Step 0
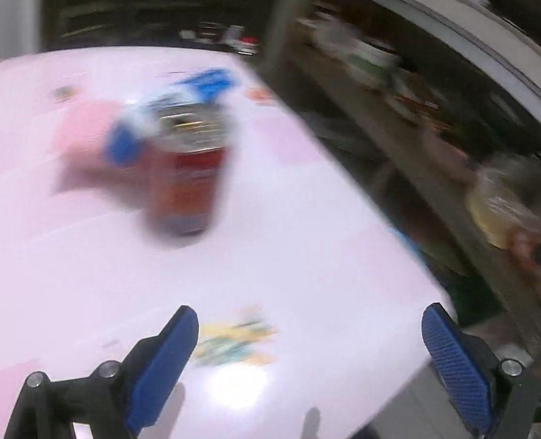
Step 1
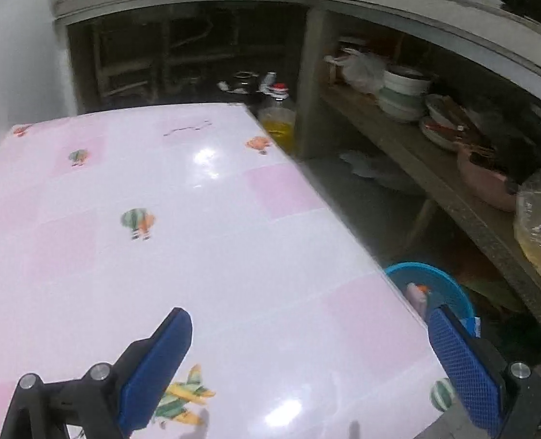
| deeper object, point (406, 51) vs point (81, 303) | point (406, 51) |
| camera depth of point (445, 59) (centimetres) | 94.1 |
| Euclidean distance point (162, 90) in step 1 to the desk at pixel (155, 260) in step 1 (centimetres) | 142.1 |
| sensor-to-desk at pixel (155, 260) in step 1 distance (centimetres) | 27.3 |
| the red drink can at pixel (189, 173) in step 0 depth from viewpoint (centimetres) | 20.2 |
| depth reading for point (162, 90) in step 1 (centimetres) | 140.1 |
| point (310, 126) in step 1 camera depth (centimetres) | 117.2 |
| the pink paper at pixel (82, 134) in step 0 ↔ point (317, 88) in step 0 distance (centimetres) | 121.1 |
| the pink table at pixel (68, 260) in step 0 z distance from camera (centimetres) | 20.4 |
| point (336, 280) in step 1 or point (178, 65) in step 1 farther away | point (178, 65) in step 1 |
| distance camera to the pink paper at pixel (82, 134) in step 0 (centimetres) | 23.1 |
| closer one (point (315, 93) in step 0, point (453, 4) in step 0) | point (453, 4) in step 0 |
